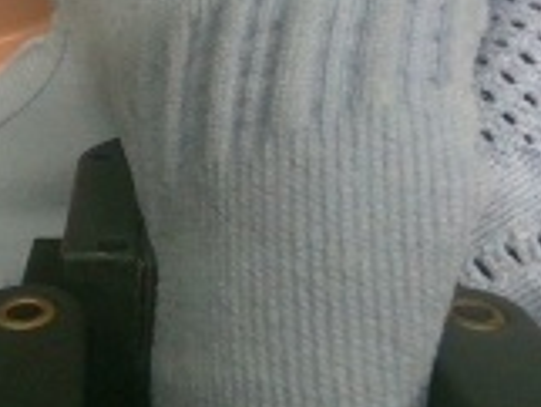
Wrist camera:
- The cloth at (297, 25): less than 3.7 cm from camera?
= no
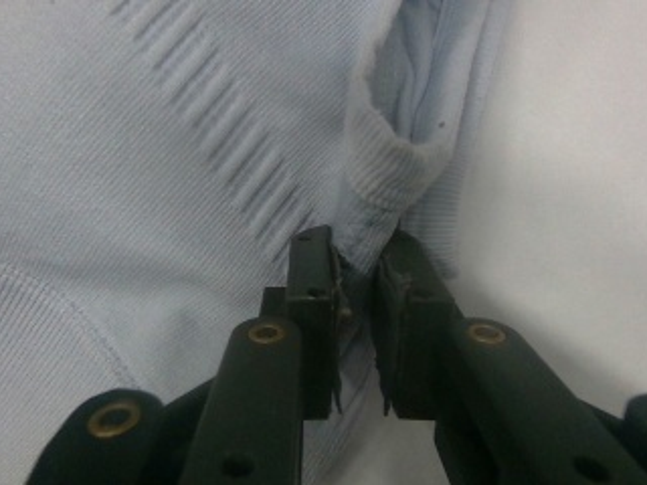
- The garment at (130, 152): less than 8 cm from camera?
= no
